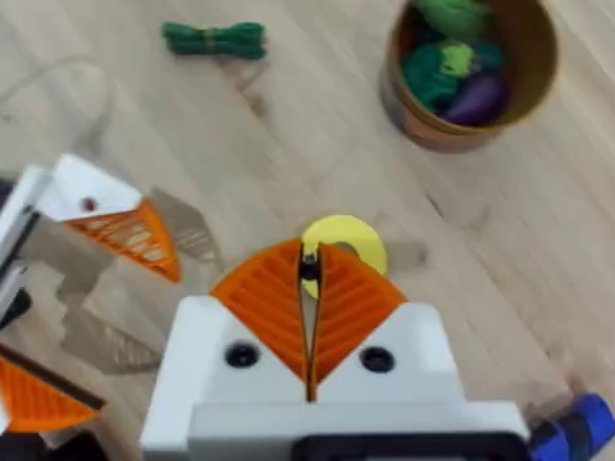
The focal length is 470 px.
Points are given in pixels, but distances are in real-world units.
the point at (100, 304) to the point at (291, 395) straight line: 0.390 m
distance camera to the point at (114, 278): 0.454 m
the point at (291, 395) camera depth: 0.119 m
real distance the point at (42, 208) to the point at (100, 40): 0.248 m
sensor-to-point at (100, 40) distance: 0.447 m
